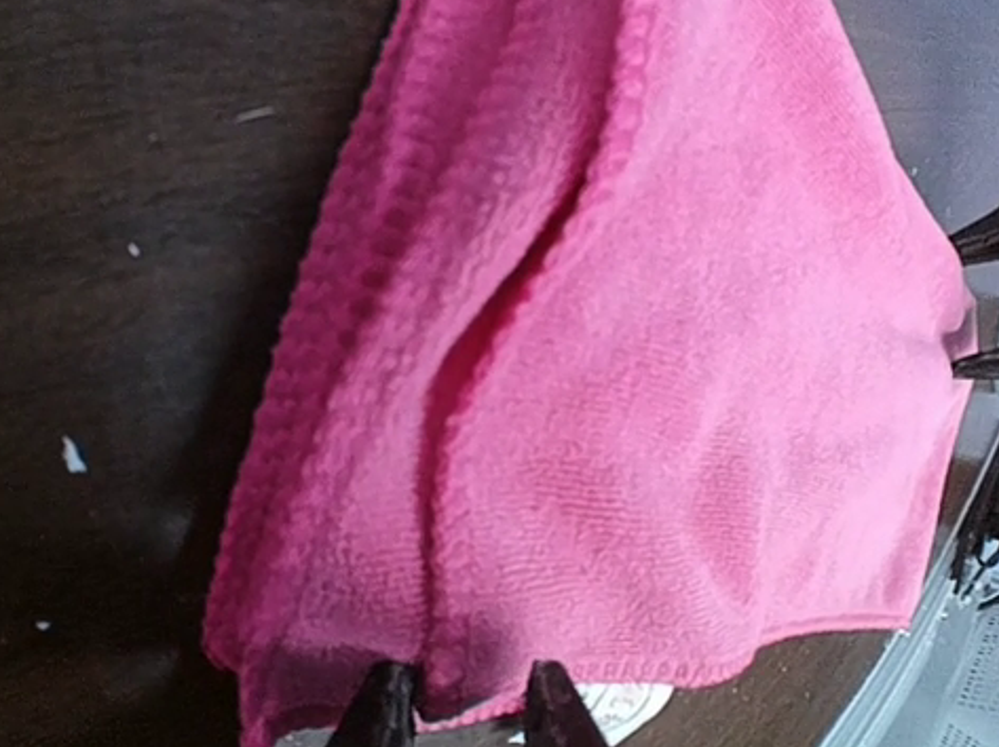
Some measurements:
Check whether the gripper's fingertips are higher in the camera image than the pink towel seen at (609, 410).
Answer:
No.
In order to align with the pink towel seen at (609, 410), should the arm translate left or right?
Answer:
Right!
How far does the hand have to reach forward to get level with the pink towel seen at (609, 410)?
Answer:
That'd be 29 millimeters.
